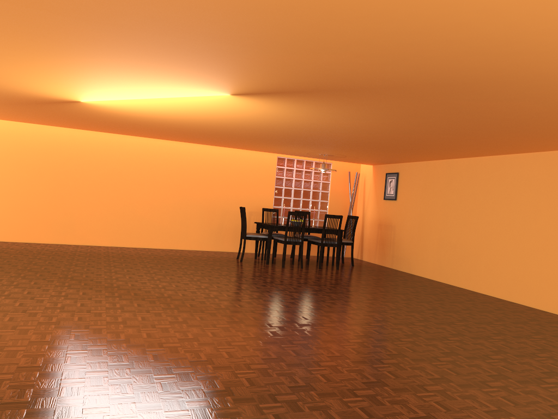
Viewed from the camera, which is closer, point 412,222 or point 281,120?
point 281,120

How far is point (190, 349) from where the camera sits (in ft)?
9.35

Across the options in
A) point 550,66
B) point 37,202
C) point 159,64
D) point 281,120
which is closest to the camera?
point 550,66

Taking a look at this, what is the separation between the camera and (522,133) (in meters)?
4.34

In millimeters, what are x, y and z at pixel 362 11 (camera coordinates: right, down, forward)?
(341, -806, 1972)

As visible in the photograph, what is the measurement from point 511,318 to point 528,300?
3.03 feet

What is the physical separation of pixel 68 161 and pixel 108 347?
5.27m

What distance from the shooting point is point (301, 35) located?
7.57 feet

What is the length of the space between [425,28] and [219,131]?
4.08 meters

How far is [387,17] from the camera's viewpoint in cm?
201

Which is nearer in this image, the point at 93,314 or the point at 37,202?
the point at 93,314

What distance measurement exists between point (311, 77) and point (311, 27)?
0.86m

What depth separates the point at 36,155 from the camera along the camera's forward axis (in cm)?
717

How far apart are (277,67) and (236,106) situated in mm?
1382

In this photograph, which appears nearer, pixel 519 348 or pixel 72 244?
pixel 519 348

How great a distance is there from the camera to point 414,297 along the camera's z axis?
533 centimetres

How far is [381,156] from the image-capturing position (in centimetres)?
709

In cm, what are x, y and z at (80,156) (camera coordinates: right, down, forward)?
(-302, -80, 737)

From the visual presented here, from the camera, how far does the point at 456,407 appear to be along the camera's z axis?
233 cm

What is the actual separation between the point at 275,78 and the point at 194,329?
1766 millimetres

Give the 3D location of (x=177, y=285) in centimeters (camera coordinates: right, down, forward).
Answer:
(-101, 76, 482)

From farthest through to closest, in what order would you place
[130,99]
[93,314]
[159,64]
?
[130,99] → [93,314] → [159,64]

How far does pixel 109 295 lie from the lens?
4120mm
